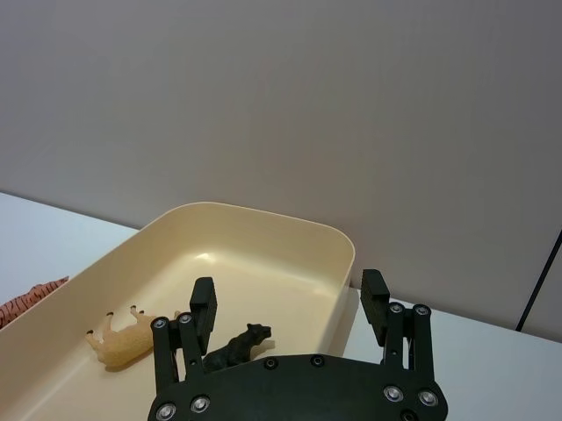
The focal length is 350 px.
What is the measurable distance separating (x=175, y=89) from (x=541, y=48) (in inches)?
13.97

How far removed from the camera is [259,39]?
339mm

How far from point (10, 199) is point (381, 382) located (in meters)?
0.754

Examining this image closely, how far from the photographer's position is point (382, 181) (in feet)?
1.189

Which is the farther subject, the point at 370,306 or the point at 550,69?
the point at 550,69

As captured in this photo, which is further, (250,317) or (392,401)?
(250,317)

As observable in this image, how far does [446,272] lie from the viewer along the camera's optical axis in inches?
15.05

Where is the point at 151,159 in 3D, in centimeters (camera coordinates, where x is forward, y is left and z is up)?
(47.4, 18.1, 7.1)

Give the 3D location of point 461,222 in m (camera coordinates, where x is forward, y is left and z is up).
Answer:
(0.349, -0.182, -0.012)

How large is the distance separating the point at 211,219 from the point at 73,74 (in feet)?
0.868

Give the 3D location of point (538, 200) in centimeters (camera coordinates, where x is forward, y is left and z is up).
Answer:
(31.3, -23.4, 0.9)

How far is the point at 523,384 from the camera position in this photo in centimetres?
32.4

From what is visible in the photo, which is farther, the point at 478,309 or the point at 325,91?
the point at 478,309

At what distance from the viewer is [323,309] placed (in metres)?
0.402

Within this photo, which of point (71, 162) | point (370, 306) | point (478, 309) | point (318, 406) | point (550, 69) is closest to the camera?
point (318, 406)

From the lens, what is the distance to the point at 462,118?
1.002 ft

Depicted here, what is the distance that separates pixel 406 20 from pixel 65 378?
454mm

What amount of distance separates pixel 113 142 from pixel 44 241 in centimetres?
20.0

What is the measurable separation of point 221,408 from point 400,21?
30.9cm

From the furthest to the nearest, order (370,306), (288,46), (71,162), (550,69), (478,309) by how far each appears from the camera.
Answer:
(71,162) → (478,309) → (288,46) → (550,69) → (370,306)

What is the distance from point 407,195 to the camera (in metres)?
0.359

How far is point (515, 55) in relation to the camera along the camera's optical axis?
0.270 meters

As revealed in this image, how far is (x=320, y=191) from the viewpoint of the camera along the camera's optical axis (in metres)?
0.396
